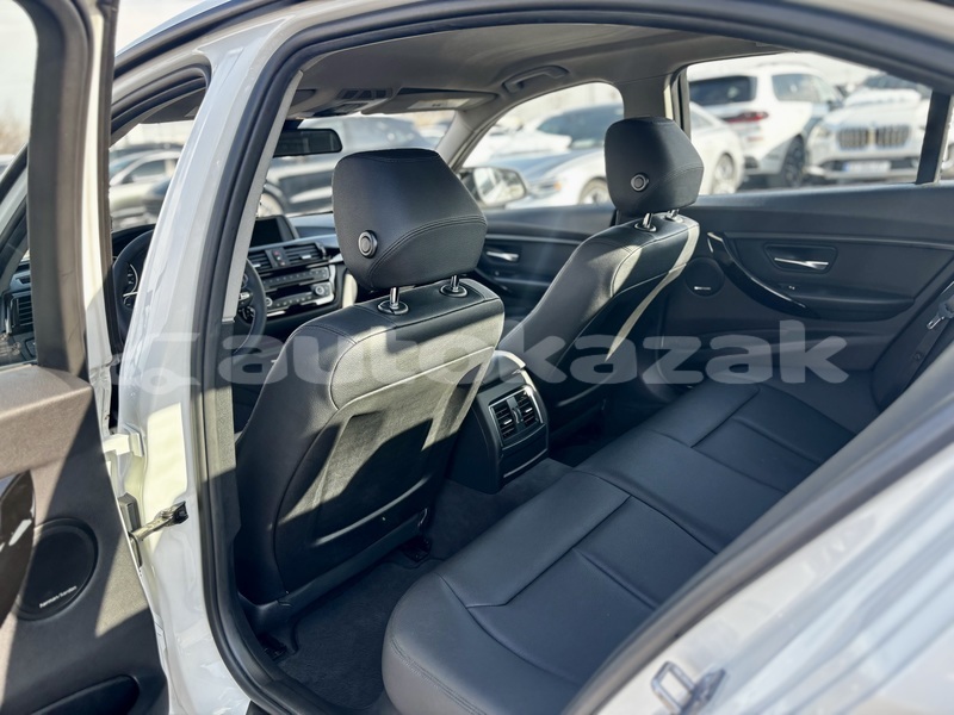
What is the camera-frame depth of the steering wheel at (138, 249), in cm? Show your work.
Edge pixels: (112, 293), (265, 293)
Actual span across the line of sight ≈ 37.7 cm
Span in pixels = 265 − 112 = 153 px
Focal length ≈ 720 px
Depth = focal length × actual span / span in pixels = 720 × 37.7 / 153 = 177.4 cm
